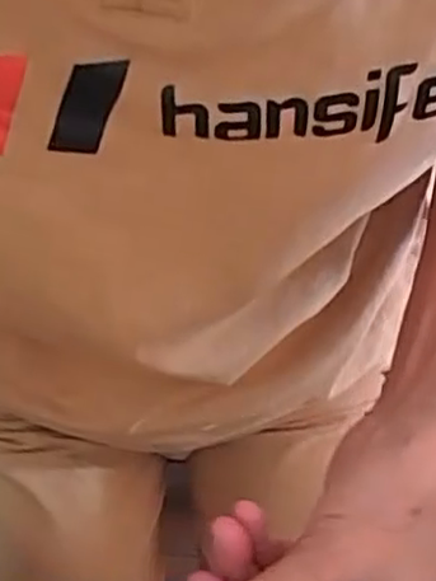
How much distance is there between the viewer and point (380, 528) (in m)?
0.254

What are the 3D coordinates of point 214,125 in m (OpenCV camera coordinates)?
(-0.002, -0.048, 0.248)

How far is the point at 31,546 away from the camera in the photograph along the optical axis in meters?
0.451

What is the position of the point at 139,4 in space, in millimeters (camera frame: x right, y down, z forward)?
(-21, -72, 215)

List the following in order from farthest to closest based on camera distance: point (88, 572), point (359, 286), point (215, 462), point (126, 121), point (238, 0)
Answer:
point (215, 462)
point (88, 572)
point (359, 286)
point (126, 121)
point (238, 0)

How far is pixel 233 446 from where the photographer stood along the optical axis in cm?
50.5

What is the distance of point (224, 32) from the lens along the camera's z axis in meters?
0.225

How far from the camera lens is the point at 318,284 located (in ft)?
1.295

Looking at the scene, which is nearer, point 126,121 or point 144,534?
point 126,121

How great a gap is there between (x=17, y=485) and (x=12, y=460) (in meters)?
0.015

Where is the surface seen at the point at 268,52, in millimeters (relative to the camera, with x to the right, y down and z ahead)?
(13, -63, 231)

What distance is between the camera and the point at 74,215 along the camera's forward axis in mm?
276

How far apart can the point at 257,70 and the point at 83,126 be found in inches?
2.14

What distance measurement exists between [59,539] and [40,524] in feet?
0.048

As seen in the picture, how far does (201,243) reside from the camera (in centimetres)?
29.1

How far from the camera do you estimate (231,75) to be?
0.773 ft

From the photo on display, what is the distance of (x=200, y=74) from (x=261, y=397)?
219mm

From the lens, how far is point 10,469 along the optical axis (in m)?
0.466

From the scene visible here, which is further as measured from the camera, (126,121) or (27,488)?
(27,488)

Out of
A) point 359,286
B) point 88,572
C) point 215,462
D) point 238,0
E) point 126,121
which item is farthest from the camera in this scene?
point 215,462

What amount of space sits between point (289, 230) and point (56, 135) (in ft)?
0.297

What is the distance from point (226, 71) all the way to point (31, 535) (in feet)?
1.044
